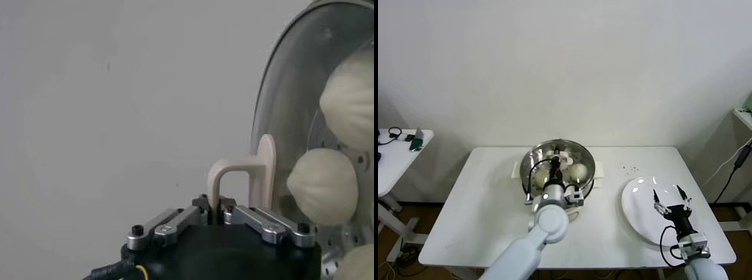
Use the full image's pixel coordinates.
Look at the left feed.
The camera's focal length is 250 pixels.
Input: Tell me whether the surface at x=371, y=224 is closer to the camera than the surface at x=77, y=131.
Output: yes
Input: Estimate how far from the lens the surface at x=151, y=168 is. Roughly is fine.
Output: 50 centimetres
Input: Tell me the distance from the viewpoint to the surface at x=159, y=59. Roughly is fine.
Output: 48 centimetres
